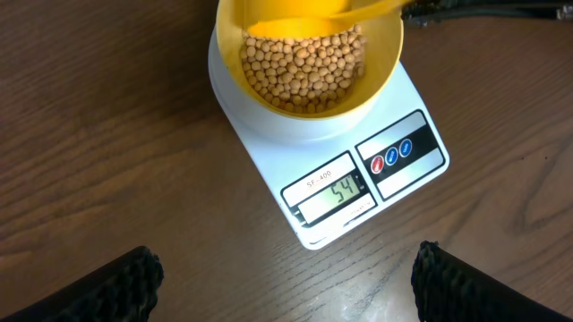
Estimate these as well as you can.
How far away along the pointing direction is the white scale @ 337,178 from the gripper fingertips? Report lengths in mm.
143 mm
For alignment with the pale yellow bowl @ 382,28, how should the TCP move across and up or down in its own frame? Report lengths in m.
right: 0.065 m; up: 0.067 m
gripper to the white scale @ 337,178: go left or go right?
right
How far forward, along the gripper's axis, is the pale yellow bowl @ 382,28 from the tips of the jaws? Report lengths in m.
0.150 m
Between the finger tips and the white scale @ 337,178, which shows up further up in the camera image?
the white scale @ 337,178
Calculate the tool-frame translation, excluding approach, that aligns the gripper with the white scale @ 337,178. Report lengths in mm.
right: 41 mm; down: 48 mm
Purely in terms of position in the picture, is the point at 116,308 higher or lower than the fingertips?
lower
